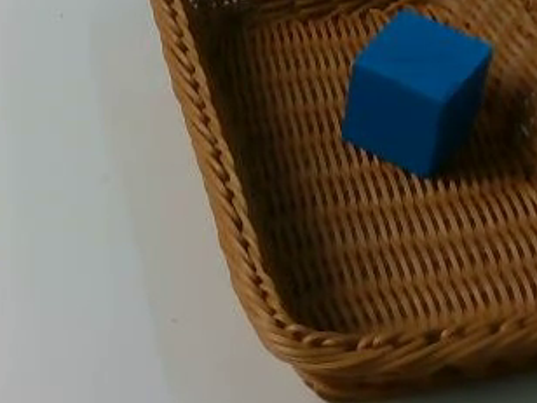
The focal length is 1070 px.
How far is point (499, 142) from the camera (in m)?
0.542
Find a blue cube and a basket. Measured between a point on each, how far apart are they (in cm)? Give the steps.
Blue cube: pixel (414, 91), depth ≈ 49.0 cm
Basket: pixel (206, 140), depth ≈ 46.7 cm
Difference across the image ≈ 9.8 cm
Depth difference = 49.0 − 46.7 = 2.3 cm
Distance = √(difference across the image² + depth difference²) = √(9.8² + 2.3²) = 10.1 cm
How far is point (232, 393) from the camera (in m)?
0.459
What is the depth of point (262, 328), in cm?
40.4
